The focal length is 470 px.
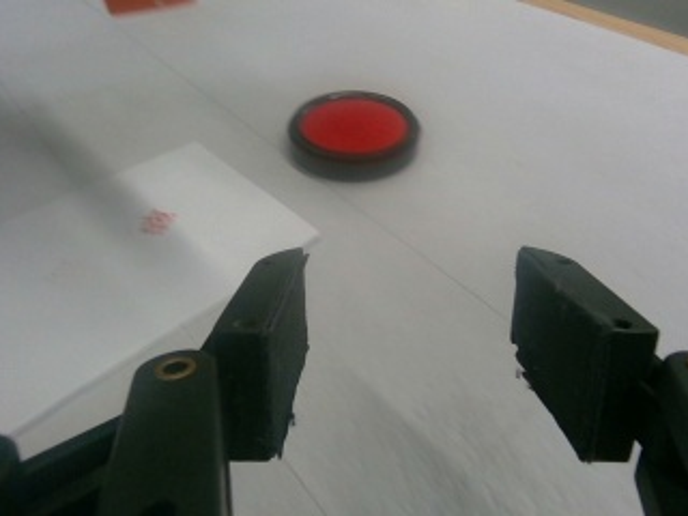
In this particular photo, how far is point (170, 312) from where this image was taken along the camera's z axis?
0.580ft

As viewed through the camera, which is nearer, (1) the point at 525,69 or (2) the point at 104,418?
(2) the point at 104,418

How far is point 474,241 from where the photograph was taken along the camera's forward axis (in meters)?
0.200

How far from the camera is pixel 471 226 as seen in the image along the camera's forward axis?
20.6cm

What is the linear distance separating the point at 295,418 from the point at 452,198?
12.6 cm

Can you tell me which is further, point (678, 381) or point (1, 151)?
point (1, 151)

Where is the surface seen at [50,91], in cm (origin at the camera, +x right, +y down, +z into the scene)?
(-18.0, -10.3, 29.6)

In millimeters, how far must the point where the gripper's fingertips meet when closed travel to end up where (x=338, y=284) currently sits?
75

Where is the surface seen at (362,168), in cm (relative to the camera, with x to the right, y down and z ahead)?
(0.9, -4.3, 22.5)

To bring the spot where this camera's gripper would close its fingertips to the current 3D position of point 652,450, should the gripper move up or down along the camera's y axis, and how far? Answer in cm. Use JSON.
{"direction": "down", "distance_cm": 2.2}

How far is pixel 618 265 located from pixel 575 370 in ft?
0.447

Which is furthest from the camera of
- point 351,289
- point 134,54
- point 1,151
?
point 134,54

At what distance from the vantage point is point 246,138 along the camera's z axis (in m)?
0.258

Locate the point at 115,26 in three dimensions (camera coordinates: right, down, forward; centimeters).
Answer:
(-17.4, -17.7, 36.4)

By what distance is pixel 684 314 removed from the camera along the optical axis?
0.558 ft

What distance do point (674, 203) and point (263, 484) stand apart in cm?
21.8

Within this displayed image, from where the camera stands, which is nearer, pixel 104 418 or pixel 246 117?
pixel 104 418

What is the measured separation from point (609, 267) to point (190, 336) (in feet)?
0.549

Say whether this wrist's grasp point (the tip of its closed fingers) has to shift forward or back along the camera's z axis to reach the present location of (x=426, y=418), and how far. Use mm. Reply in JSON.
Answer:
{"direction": "forward", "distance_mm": 34}

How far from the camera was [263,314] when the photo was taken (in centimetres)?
7.5

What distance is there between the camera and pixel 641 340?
0.216 feet

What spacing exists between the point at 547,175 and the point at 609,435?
0.608 ft

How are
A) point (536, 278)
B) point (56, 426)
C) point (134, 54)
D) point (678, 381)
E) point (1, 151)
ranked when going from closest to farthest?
1. point (678, 381)
2. point (536, 278)
3. point (56, 426)
4. point (1, 151)
5. point (134, 54)

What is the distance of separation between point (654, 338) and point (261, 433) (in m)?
0.061

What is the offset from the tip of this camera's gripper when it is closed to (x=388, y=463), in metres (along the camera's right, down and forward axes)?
(-0.002, 0.054, 0.025)

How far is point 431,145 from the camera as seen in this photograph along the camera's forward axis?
0.823ft

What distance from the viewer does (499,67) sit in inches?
12.41
